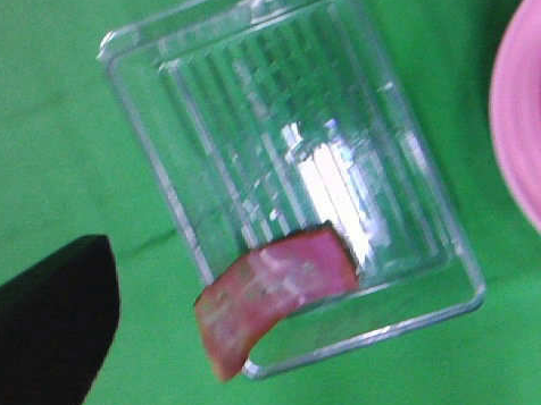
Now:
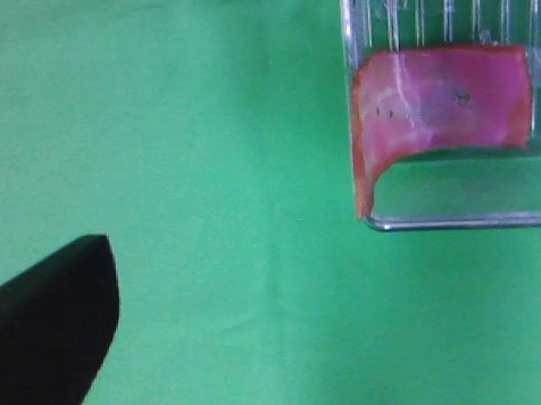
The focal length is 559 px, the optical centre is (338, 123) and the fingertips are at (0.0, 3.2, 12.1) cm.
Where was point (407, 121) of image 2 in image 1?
[278, 293]
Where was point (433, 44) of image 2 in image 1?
[278, 239]
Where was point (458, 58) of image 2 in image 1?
[293, 245]
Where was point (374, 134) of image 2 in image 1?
[247, 313]
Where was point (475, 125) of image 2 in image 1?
[324, 281]
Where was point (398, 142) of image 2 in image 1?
[274, 309]
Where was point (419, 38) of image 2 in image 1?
[268, 237]
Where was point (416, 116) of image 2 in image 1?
[284, 286]
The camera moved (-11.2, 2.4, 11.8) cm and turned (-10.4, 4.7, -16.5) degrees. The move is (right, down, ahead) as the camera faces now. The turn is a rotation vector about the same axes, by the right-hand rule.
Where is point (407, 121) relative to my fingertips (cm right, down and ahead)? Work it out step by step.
Match in image 1: (278, 293)
Lens distortion: small
Without the rotation = (278, 293) rotated by (10.4, -4.7, 16.5) degrees = (204, 160)
Parallax in x = 204 − 407 = -203 px
Pixels from centre = 204 − 338 = -134 px
Depth = (focal length × move right − pixels from centre × move ahead) / parallax = (559 × (-11.2) − (-134) × 11.8) / (-203) = (-6260.8 − (-1581.2)) / (-203) = -4679.6 / (-203) = 23.1 cm
Right of the camera = (x − centre x) × depth / focal length = (407 − 338) × 23.1 / 559 = 2.9 cm
Down from the camera = (y − centre y) × depth / focal length = (121 − 123) × 23.1 / 559 = -0.1 cm
From the fingertips = (right, down, depth) − fingertips = (2.9, -0.1, 23.1) − (0.0, 3.2, 12.1) = (2.9, -3.3, 11.0) cm
Between the fingers? no
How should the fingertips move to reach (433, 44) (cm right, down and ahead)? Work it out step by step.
Match in image 1: (278, 239)
Lens distortion: small
Without the rotation = (278, 239) rotated by (10.4, -4.7, 16.5) degrees = (217, 110)
Parallax in x = 217 − 433 = -216 px
Pixels from centre = 217 − 338 = -121 px
Depth = (focal length × move right − pixels from centre × move ahead) / parallax = (559 × (-11.2) − (-121) × 11.8) / (-216) = (-6260.8 − (-1427.8)) / (-216) = -4833 / (-216) = 22.4 cm
Right of the camera = (x − centre x) × depth / focal length = (433 − 338) × 22.4 / 559 = 3.8 cm
Down from the camera = (y − centre y) × depth / focal length = (44 − 123) × 22.4 / 559 = -3.2 cm
From the fingertips = (right, down, depth) − fingertips = (3.8, -3.2, 22.4) − (0.0, 3.2, 12.1) = (3.8, -6.4, 10.3) cm
Between the fingers? no
